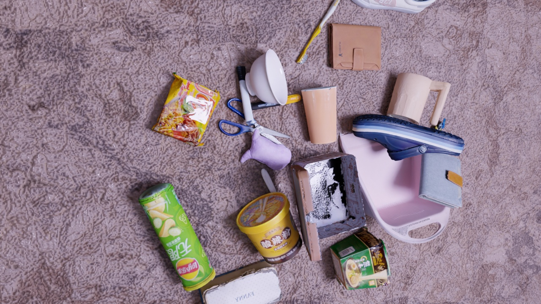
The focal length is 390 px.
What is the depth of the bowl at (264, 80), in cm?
81.6
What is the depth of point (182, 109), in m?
0.764
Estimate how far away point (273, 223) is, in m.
0.771
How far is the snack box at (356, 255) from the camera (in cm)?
90.8
